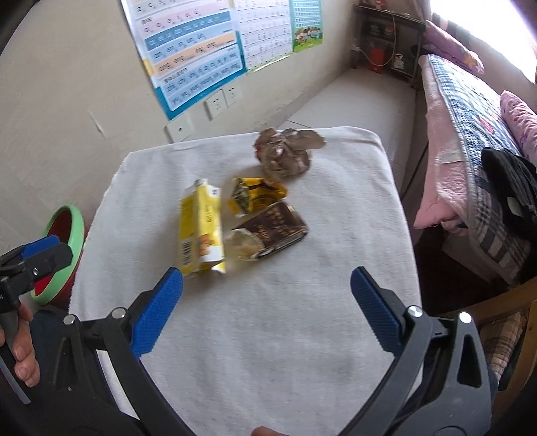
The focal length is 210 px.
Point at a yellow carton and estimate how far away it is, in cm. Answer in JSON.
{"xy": [200, 228], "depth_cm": 20.9}
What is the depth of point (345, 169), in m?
0.297
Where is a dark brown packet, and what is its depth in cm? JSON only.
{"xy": [275, 231], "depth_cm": 23.8}
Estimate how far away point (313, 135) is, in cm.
25.7
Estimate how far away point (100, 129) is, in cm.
37.8
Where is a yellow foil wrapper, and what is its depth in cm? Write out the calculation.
Position in the image: (257, 198)
Opposite edges: (228, 200), (281, 185)
Apparent size = √((281 - 228)² + (200 - 185)²) = 55 px
True size ≈ 7.0 cm
Distance = focal length × true size / apparent size = 210 × 7.0 / 55 = 26.7 cm
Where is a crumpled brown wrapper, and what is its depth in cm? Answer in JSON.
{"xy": [285, 154], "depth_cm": 26.3}
